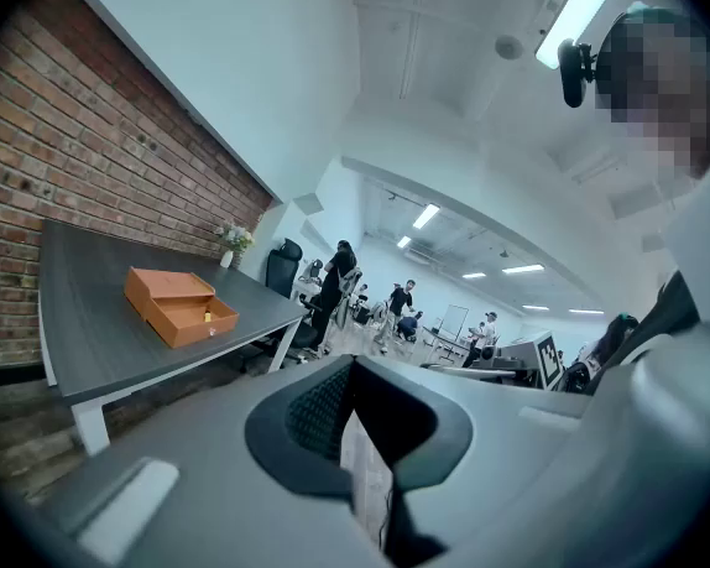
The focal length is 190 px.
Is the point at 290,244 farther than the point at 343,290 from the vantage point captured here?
No

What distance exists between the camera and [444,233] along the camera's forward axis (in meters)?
4.154

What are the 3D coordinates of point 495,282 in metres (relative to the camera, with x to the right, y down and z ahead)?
(4.099, 0.019, 4.741)

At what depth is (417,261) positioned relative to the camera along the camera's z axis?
5.224m

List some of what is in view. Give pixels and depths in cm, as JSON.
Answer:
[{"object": "box", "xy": [181, 305], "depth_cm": 40.7}]

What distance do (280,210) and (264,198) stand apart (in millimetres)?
171

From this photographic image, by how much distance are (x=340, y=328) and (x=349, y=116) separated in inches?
96.67

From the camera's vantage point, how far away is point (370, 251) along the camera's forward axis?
531.7cm

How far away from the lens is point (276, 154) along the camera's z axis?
1052mm

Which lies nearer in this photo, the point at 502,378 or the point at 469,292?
the point at 502,378

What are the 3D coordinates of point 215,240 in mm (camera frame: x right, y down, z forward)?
(-970, -290, 1095)

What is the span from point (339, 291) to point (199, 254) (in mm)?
1601

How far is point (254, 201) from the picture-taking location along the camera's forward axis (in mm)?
1265

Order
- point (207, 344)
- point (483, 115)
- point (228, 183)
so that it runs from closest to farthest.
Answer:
point (207, 344) < point (228, 183) < point (483, 115)

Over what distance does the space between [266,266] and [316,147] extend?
45.91 inches

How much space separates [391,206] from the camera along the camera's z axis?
397.0 cm

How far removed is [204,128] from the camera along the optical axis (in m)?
0.593

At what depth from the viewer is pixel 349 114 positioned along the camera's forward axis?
1.567 m
